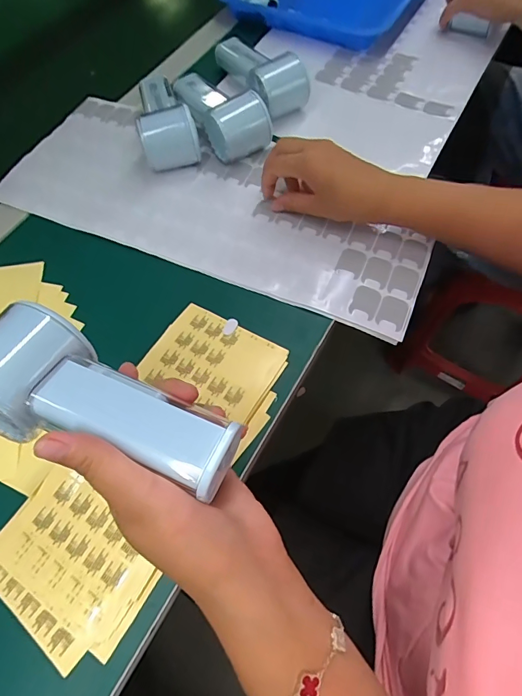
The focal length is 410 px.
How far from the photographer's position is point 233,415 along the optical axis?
1.099 feet

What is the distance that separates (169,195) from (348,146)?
30.3 cm

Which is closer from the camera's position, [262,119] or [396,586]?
[396,586]

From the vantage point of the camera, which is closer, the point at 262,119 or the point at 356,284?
the point at 356,284

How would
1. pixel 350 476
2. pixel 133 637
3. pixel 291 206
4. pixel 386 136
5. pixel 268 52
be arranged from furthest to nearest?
pixel 268 52, pixel 386 136, pixel 350 476, pixel 291 206, pixel 133 637

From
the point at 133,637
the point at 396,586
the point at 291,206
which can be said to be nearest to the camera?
the point at 133,637

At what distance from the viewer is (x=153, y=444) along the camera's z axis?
19.7cm

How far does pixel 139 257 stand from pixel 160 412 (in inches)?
10.20

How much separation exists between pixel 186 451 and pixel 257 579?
0.07m

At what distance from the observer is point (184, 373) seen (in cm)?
35.1

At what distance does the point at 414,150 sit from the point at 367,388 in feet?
2.23

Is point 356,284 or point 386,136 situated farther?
point 386,136

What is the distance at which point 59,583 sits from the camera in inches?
11.41

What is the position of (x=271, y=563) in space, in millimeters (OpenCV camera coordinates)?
(5, 105, 200)

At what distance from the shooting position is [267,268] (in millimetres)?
405

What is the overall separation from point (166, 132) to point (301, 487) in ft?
1.41

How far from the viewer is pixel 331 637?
7.82 inches

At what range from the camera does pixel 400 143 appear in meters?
0.56

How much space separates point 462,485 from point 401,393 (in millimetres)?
897

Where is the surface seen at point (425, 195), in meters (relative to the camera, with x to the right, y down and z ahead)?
(0.147, -0.137, 0.369)

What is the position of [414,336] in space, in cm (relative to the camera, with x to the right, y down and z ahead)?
(35.7, -2.7, 95.5)

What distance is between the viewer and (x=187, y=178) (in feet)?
1.52

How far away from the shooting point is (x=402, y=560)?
1.153 feet
